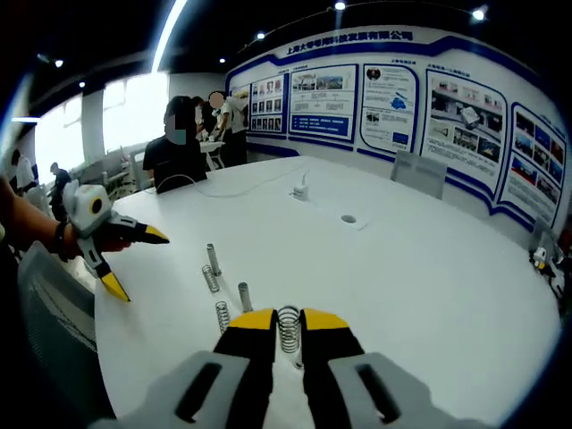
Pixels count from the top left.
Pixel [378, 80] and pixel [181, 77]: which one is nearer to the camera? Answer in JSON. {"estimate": "pixel [378, 80]"}
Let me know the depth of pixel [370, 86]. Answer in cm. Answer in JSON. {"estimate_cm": 162.7}
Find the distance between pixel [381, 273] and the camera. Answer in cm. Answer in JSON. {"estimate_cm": 30.2}
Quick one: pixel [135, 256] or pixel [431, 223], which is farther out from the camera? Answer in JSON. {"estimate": "pixel [431, 223]"}
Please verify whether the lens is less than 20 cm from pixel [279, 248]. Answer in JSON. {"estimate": false}
